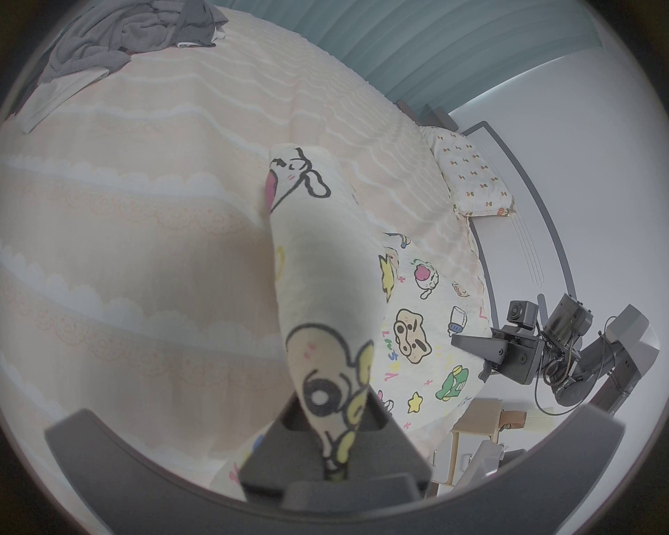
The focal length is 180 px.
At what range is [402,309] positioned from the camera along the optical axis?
16.2cm

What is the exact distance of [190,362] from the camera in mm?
79

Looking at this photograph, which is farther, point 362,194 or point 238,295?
point 362,194

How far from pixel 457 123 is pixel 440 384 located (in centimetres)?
170.7

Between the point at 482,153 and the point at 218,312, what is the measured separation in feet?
4.85

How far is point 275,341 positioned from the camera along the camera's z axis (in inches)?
4.57

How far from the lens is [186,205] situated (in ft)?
0.33

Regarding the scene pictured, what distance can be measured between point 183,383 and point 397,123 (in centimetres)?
89.8

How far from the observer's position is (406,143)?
1.744 ft

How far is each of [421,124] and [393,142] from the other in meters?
1.09

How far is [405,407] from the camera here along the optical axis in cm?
13.3

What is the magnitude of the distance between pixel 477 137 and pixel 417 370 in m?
1.51

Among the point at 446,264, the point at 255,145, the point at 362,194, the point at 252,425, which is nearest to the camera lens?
the point at 252,425

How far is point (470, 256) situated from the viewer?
0.63 metres

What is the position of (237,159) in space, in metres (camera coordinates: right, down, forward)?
(-0.087, -0.097, 0.135)

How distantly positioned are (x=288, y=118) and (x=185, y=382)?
28.8cm

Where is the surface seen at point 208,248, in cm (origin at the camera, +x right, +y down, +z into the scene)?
(-8.2, -1.2, 10.4)

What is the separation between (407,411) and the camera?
0.13 metres

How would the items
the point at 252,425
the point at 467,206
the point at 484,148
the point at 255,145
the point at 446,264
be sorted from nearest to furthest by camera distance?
the point at 252,425
the point at 255,145
the point at 446,264
the point at 467,206
the point at 484,148

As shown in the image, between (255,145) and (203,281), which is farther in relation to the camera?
(255,145)

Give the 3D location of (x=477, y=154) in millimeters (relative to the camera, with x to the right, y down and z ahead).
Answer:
(882, -699, 805)

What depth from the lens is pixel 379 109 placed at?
505mm

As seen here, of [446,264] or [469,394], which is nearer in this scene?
[469,394]
